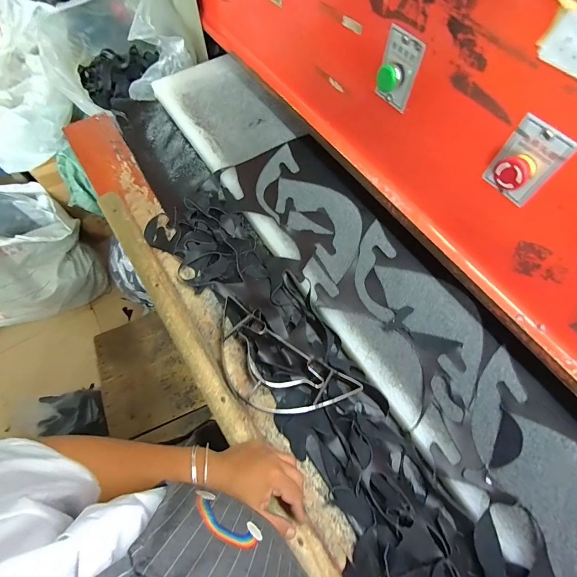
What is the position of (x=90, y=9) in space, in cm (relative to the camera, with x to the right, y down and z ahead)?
(-57.2, -80.6, 90.1)

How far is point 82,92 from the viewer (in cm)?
96.4

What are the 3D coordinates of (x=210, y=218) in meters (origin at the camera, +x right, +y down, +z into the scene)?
(-0.161, -0.144, 0.641)

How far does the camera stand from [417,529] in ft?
1.330

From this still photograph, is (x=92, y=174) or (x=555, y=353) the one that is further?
(x=92, y=174)

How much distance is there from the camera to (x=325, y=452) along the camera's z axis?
46.1 centimetres

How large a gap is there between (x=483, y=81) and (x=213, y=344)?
512 mm

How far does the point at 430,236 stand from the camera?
1.727ft

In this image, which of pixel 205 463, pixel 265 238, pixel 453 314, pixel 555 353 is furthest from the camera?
pixel 265 238

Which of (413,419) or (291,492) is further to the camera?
(413,419)

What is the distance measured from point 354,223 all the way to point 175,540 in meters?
0.545

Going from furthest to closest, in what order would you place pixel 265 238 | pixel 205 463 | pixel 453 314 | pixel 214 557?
pixel 265 238 → pixel 453 314 → pixel 205 463 → pixel 214 557

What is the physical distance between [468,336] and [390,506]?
0.284 meters

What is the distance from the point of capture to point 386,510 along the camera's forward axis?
409 mm

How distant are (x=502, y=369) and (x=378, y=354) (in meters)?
0.195

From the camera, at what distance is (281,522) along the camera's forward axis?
0.360 meters

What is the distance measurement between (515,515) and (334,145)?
650 mm

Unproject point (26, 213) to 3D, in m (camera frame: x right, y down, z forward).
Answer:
(-1.189, -0.339, 1.416)

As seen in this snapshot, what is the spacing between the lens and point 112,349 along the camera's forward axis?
1.398 meters

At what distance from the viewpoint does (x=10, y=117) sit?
1.036 metres

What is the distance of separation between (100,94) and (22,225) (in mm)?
871

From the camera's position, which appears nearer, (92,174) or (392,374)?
(392,374)

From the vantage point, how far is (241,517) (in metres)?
0.262
